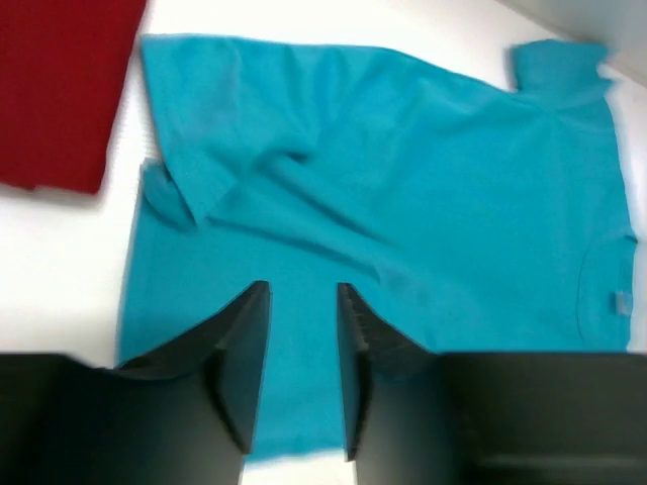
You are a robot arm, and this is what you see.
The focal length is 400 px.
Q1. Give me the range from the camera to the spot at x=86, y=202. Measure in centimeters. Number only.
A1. 26

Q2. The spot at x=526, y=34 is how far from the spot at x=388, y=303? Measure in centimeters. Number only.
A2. 32

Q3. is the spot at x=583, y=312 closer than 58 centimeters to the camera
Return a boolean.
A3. True

